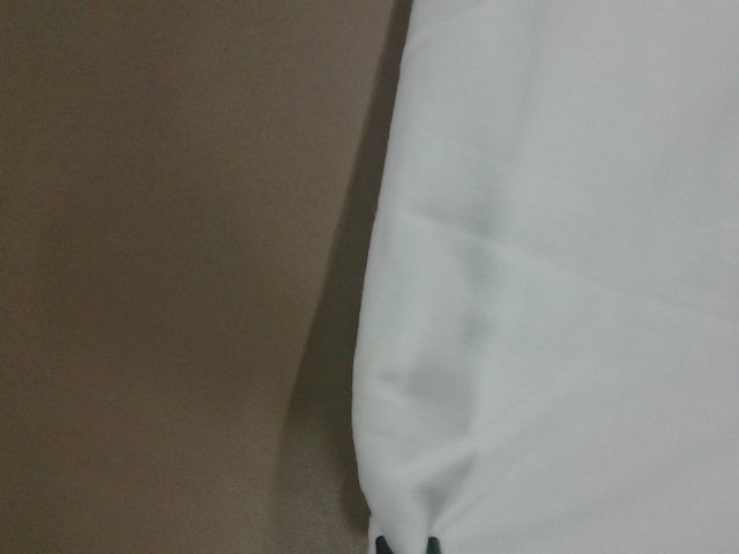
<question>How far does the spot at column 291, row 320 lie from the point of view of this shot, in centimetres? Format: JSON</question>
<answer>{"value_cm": 16.8}</answer>
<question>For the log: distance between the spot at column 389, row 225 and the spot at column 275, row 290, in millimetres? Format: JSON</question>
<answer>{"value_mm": 41}</answer>
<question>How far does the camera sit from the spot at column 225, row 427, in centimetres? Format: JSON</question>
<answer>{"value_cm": 16.5}</answer>
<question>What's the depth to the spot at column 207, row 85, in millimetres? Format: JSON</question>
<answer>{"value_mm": 162}</answer>
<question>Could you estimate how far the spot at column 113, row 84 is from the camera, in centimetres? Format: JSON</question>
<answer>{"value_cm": 15.7}</answer>
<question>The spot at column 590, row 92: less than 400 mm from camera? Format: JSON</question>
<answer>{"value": true}</answer>
